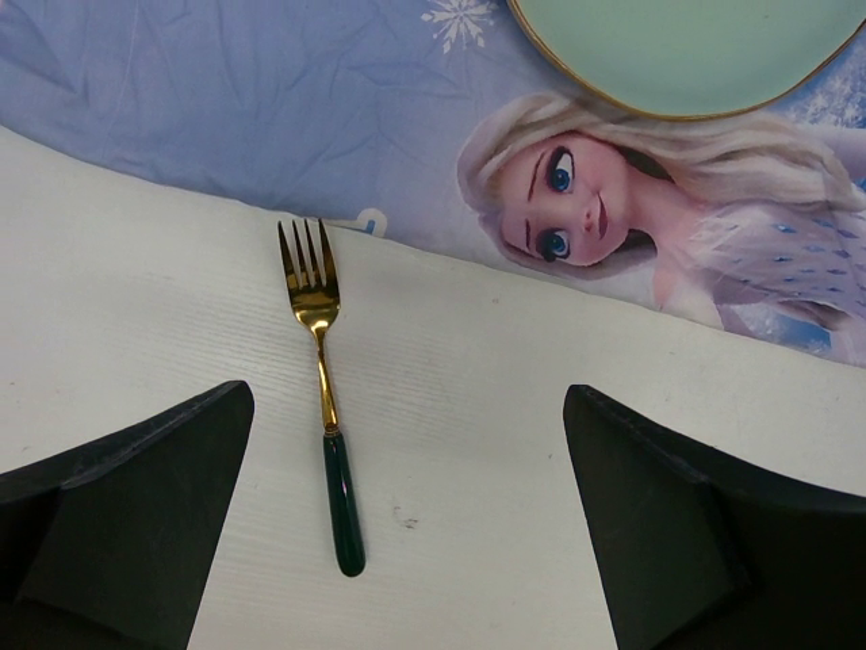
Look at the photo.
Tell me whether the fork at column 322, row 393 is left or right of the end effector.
left
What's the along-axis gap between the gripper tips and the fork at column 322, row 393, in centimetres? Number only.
6.4
